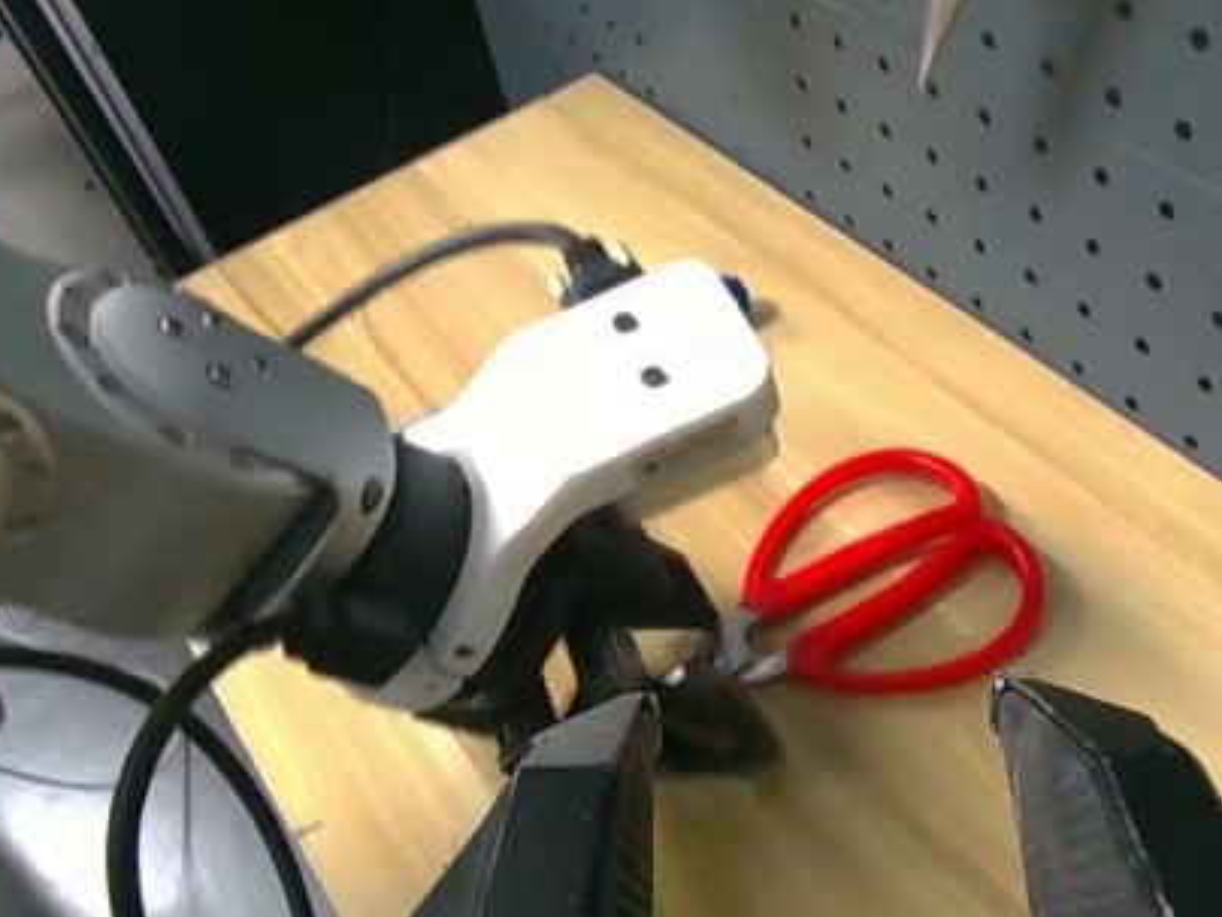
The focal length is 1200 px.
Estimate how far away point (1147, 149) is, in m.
0.326
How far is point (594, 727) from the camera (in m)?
0.091
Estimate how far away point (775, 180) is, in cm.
52.2
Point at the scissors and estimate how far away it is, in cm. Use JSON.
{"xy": [951, 537], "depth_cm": 38.7}
